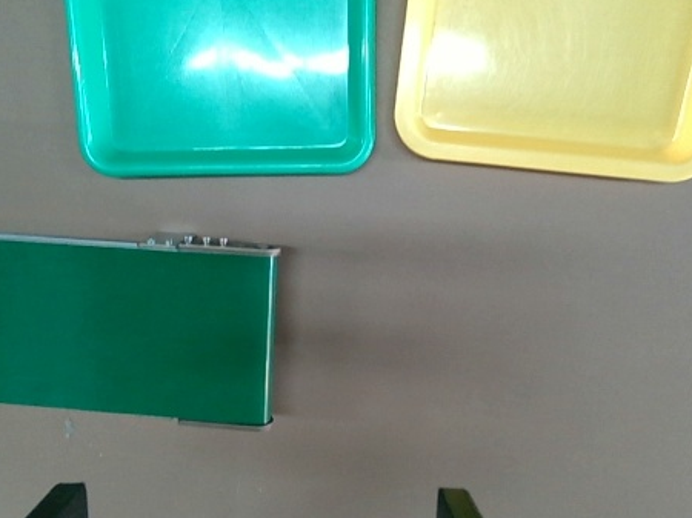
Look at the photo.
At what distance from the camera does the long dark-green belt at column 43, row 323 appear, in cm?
Looks like 48.5 cm.
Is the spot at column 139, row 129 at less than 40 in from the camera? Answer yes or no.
Yes.
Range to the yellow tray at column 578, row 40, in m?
It's roughly 0.507 m from the lens.
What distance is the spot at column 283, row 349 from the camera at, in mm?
That's 565 mm.
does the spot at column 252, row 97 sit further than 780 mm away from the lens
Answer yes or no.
No.
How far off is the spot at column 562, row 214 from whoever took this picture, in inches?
21.2 in or so.
